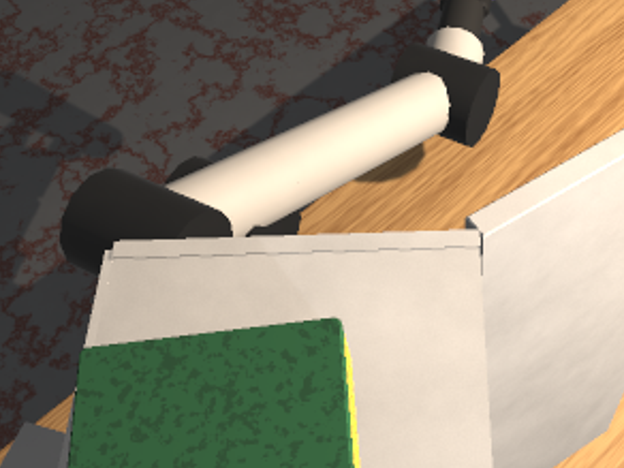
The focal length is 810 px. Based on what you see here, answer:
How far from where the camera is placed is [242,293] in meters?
0.353

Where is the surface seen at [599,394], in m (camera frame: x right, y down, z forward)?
(0.239, 0.133, 0.640)

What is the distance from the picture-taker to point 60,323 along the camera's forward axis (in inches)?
80.45

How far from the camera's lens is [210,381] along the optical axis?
29.3 cm

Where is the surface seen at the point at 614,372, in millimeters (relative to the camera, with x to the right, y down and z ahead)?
(243, 111, 618)

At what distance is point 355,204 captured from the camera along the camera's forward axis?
97.0 centimetres

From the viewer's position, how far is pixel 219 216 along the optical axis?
64.9 cm

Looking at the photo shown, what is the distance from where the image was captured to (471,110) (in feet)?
2.772

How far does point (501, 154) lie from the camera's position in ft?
3.220

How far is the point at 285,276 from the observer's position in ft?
1.163

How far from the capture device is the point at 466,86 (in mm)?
846
